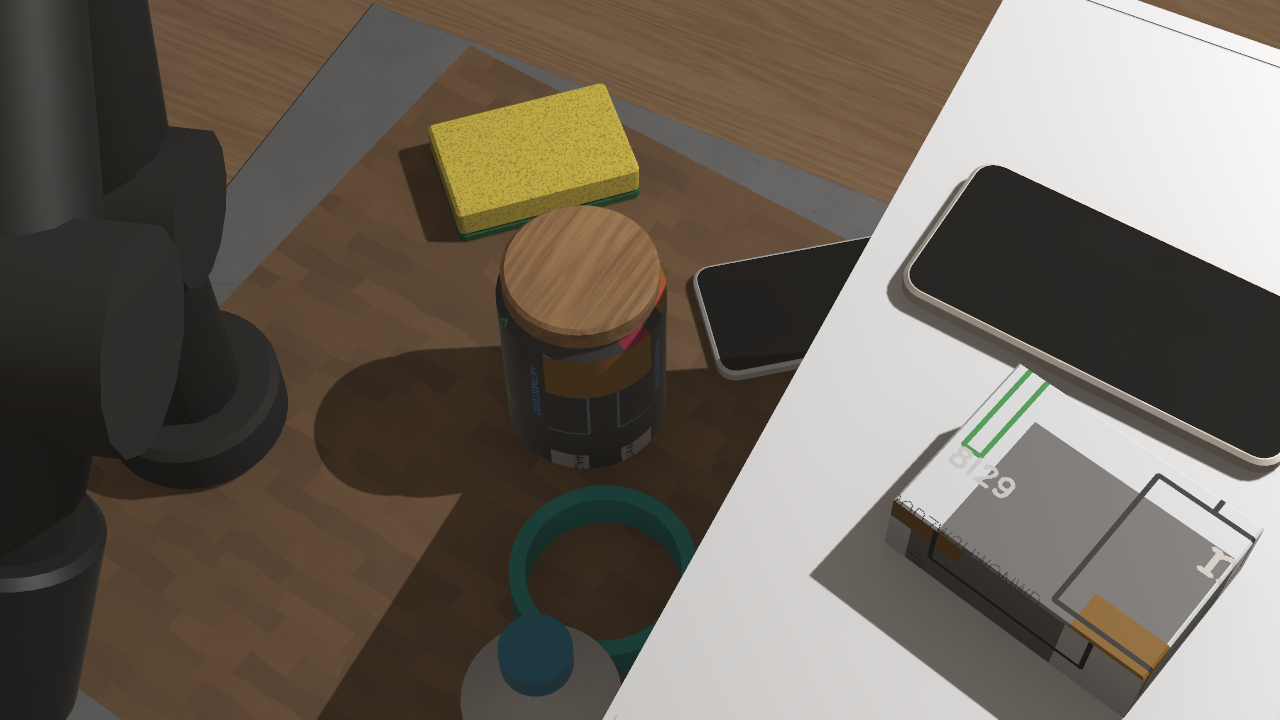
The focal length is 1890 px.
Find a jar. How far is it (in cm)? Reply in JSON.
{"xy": [583, 335], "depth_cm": 87.1}
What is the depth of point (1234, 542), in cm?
59.4
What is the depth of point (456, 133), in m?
1.063
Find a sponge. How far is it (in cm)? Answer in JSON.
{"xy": [533, 160], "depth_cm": 105.2}
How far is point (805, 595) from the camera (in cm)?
61.9
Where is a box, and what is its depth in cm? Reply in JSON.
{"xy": [1071, 537], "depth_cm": 59.5}
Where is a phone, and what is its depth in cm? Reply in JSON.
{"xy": [1108, 311], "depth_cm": 66.9}
